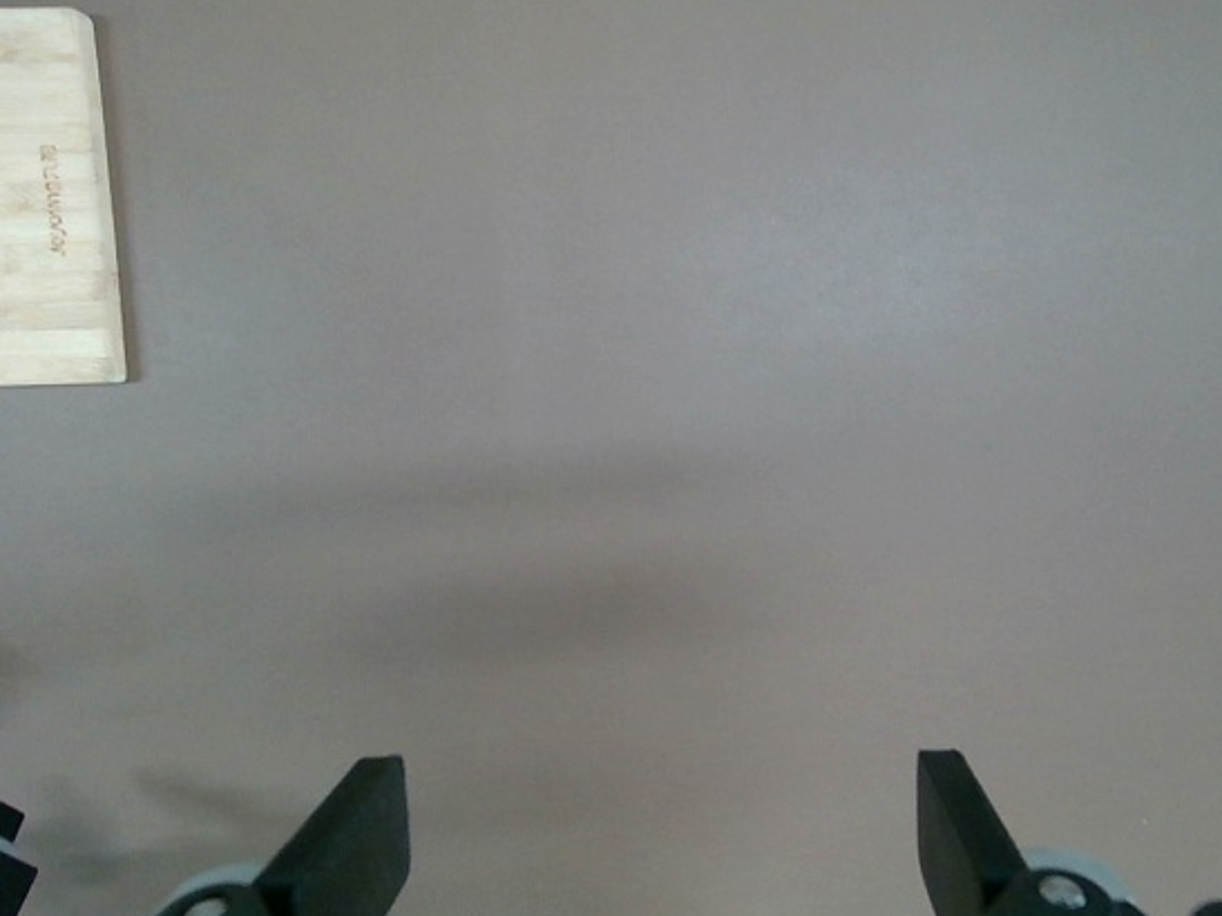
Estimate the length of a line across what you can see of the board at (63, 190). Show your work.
True size ~ 24.0 cm
Edge pixels: (63, 10), (63, 383)
Size in pixels = 383 - 10 = 373 px
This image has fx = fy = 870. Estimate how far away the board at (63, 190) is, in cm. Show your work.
Depth = focal length * true size / size in pixels = 870 * 24.0 / 373 = 56.0 cm
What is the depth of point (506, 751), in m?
0.62
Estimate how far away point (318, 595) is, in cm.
60.6
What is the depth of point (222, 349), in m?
0.59
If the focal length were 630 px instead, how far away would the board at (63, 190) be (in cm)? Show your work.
Depth = focal length * true size / size in pixels = 630 * 24.0 / 373 = 40.5 cm
